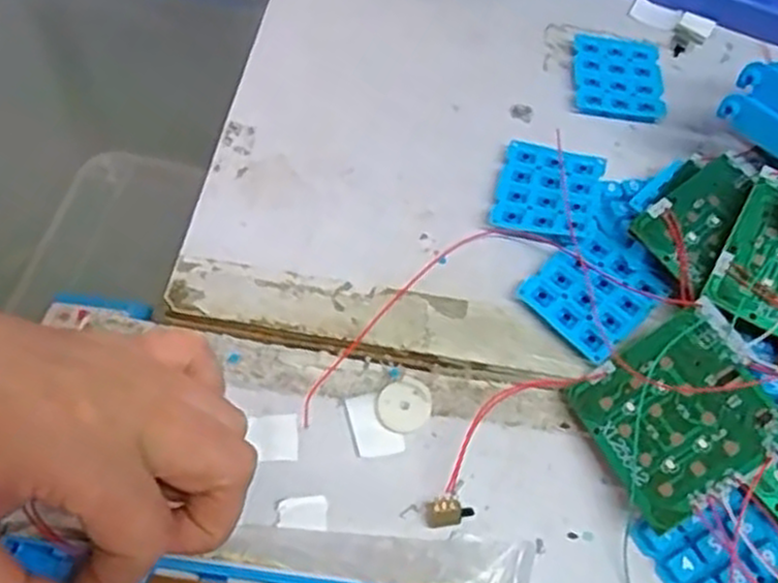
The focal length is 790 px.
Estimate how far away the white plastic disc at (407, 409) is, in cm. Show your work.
Edge pixels: (405, 376), (405, 434)
Actual size ≈ 2.5 cm
Apparent size = 434 - 376 = 58 px
Depth = focal length × actual size / apparent size = 790 × 2.5 / 58 = 34.1 cm
